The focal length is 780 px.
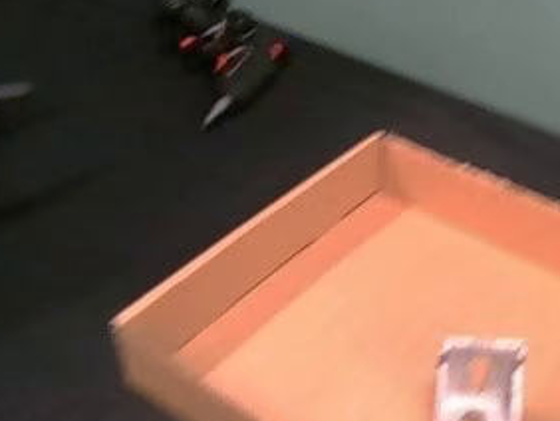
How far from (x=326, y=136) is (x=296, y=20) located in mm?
554

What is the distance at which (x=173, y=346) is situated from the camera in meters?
0.372

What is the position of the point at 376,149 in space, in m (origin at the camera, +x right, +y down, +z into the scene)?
(0.056, -0.035, 0.458)

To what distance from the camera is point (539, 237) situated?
415mm

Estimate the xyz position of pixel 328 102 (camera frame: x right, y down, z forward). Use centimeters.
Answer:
(3.5, -7.8, 56.9)

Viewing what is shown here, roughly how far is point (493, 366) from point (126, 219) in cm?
23.4

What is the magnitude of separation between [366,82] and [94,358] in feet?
1.029

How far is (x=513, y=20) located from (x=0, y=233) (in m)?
0.587

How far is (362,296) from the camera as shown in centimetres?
40.5

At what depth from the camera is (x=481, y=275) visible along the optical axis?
417mm

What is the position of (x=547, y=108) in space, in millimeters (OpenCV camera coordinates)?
(289, -110, 841)

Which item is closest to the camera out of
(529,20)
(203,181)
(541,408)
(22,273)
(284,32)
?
(541,408)

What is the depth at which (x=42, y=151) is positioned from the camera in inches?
20.49

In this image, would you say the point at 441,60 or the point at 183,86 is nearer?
the point at 183,86

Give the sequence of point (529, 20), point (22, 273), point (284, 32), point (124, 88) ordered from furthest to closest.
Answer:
point (529, 20) → point (284, 32) → point (124, 88) → point (22, 273)

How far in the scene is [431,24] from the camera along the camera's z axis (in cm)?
89.6

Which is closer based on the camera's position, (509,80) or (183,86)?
(183,86)

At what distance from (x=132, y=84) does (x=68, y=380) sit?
0.940 ft

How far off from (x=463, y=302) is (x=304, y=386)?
0.326ft

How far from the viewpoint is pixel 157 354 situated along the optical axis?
328 mm

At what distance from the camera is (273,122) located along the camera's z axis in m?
0.547

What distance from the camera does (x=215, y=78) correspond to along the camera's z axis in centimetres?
59.6

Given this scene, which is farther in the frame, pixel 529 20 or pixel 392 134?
pixel 529 20
